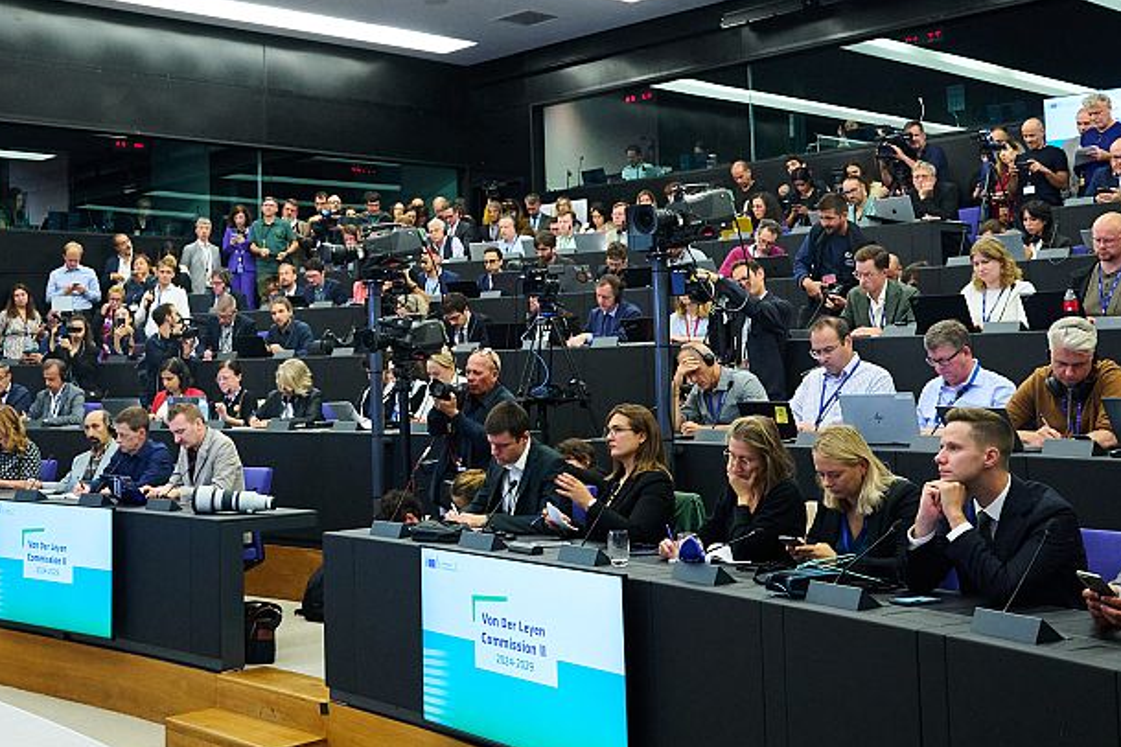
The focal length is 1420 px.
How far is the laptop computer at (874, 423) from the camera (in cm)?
535.5
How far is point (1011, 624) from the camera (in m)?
3.064
